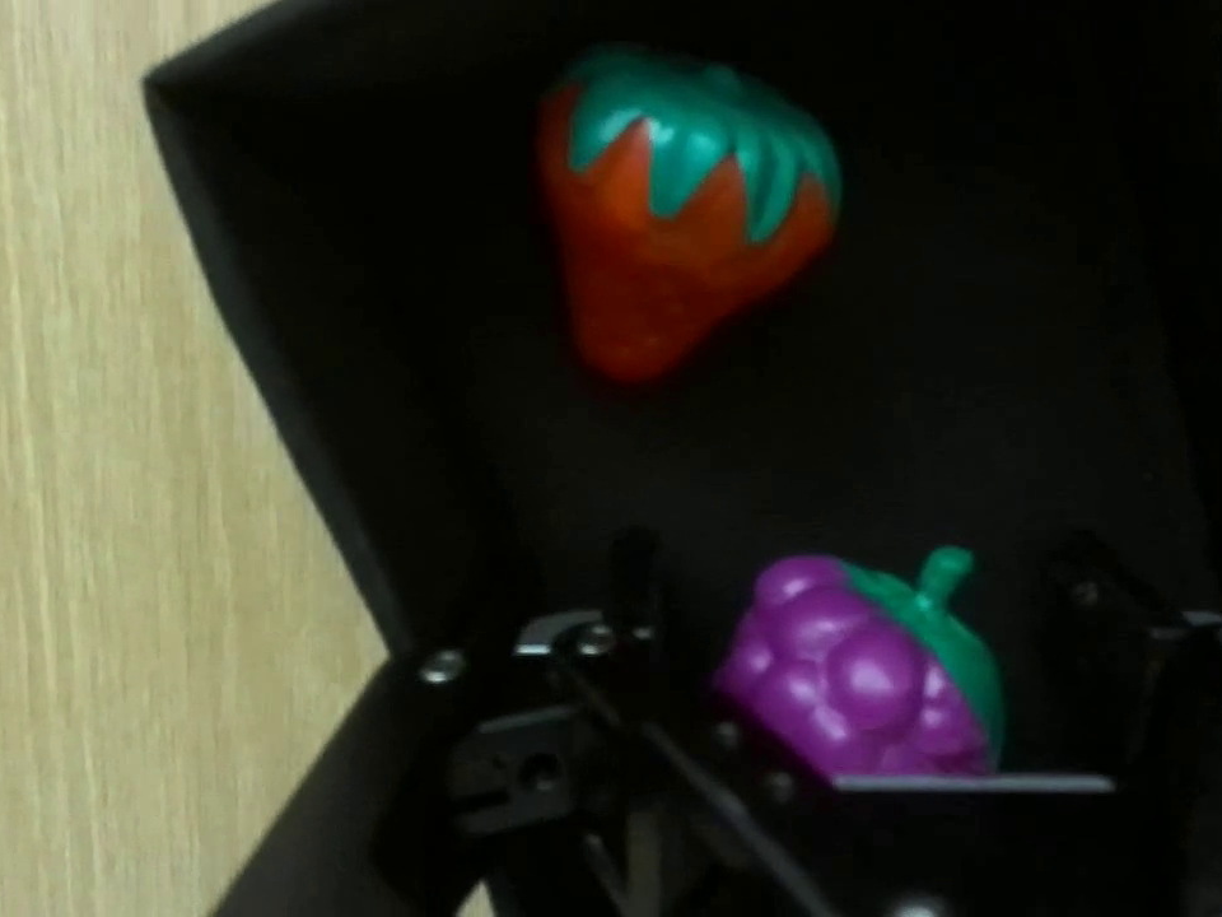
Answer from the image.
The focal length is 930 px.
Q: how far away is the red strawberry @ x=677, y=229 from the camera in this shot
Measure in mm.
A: Roughly 118mm.
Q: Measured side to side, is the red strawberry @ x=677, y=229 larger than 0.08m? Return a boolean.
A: False
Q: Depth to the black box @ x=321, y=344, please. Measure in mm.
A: Somewhere near 124mm.
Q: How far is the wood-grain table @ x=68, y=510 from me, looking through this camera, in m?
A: Close to 0.18m.
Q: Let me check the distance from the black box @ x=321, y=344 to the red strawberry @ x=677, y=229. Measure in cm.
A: 5cm or so.
